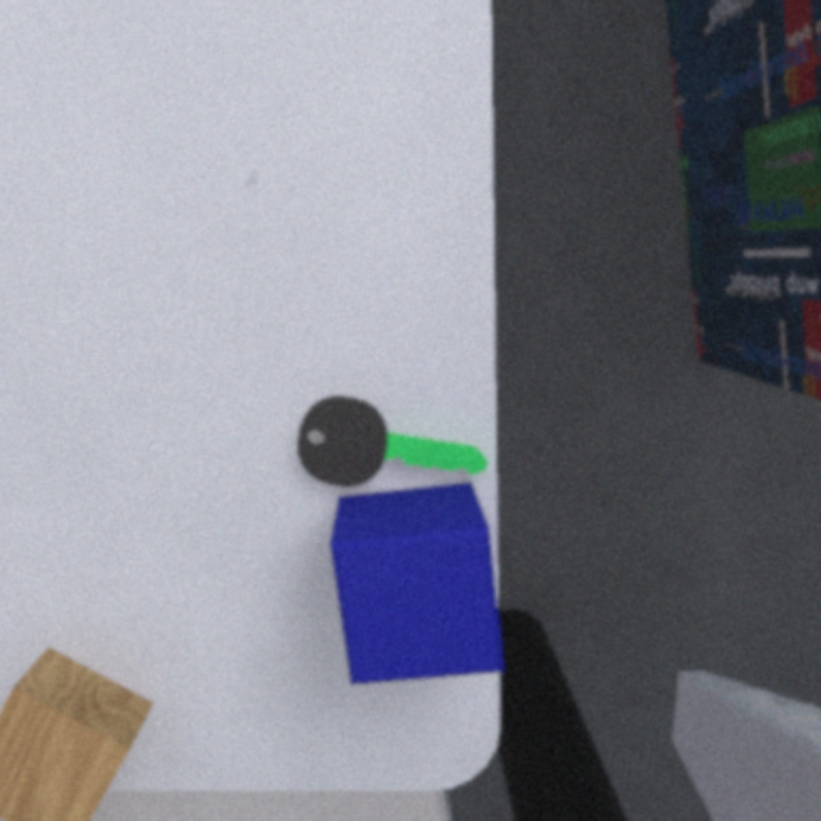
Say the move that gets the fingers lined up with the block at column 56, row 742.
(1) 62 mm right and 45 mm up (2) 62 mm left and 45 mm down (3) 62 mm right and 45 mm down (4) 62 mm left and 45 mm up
(2) 62 mm left and 45 mm down
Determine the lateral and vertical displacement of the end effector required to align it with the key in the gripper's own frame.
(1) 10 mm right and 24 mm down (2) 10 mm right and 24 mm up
(2) 10 mm right and 24 mm up
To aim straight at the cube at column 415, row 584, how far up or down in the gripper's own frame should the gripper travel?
3 mm up
